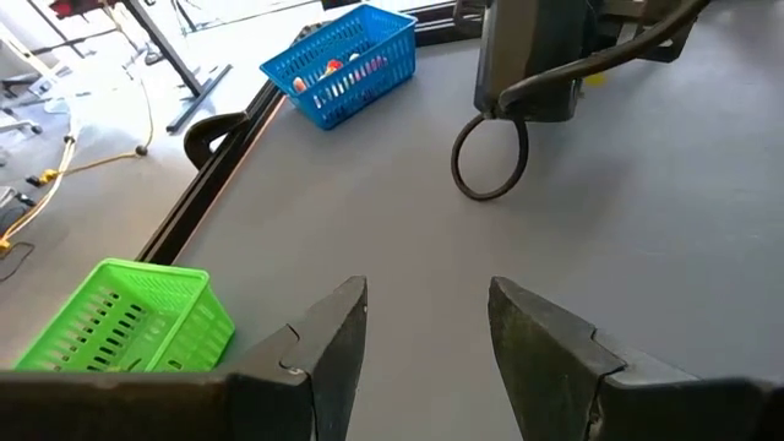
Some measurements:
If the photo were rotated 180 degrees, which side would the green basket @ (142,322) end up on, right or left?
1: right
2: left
1

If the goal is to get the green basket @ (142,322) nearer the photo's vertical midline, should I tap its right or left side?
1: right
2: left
2

